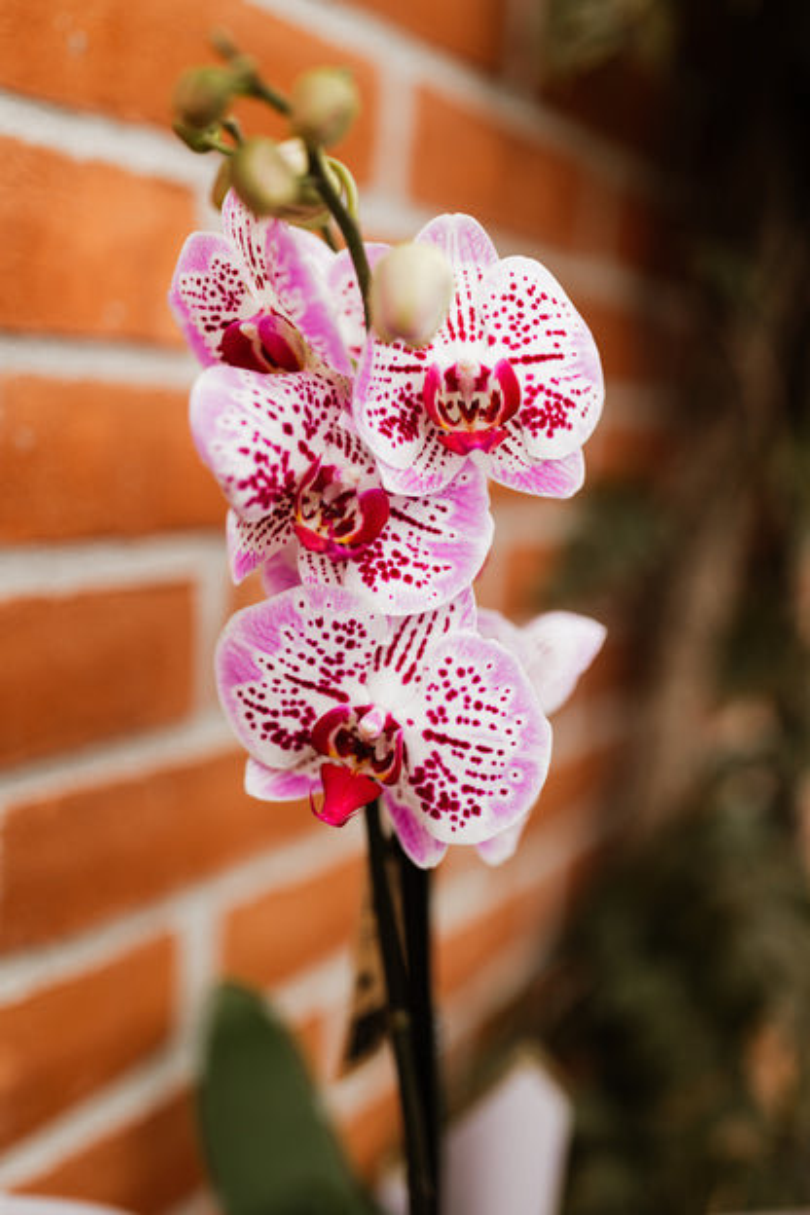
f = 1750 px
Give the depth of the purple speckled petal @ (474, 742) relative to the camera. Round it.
Its depth is about 0.47 m.
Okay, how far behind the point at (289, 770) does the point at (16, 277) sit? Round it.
About 0.09 m further away.
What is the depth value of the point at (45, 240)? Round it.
About 0.58 m from the camera.
